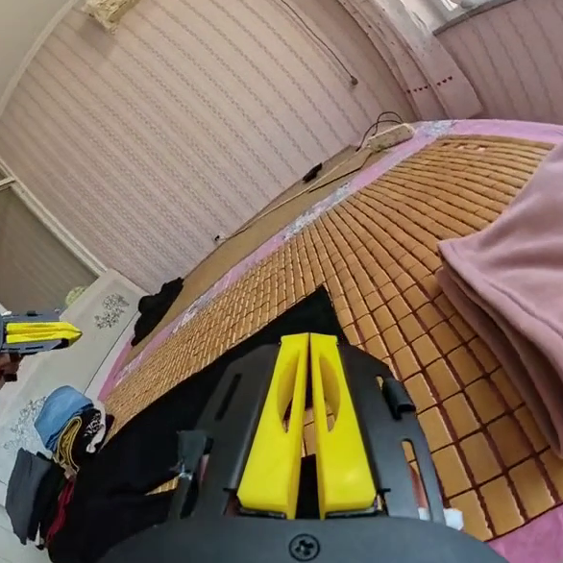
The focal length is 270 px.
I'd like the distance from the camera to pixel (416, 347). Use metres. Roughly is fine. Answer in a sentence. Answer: The range from the camera to pixel (416, 347) is 0.24 m.
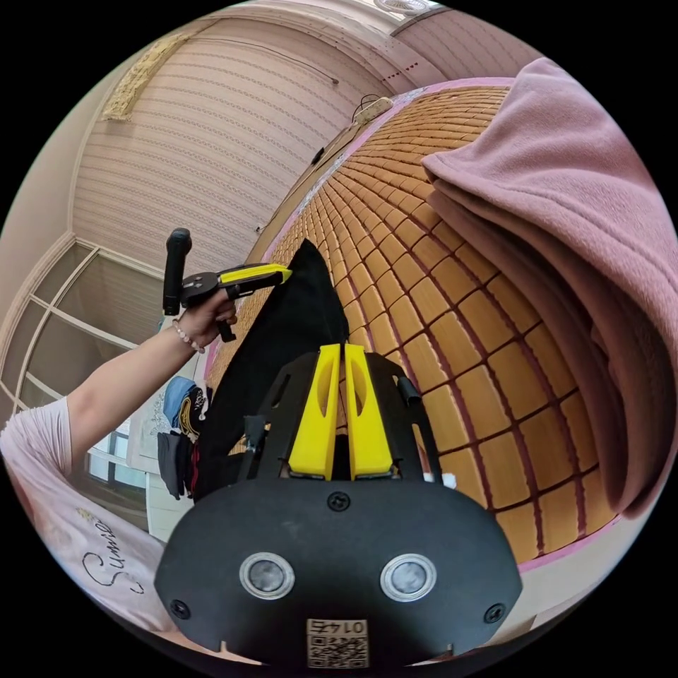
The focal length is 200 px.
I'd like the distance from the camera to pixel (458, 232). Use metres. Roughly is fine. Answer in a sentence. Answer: The range from the camera to pixel (458, 232) is 0.12 m.
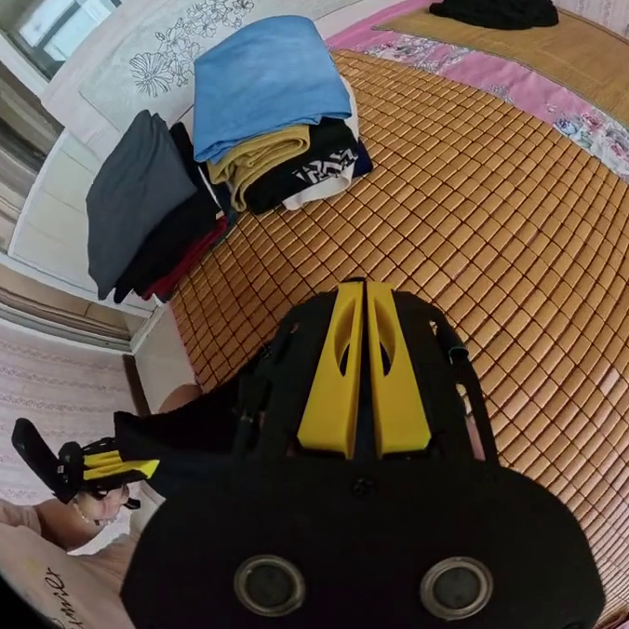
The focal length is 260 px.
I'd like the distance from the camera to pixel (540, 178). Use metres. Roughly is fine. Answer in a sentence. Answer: The range from the camera to pixel (540, 178) is 0.27 m.
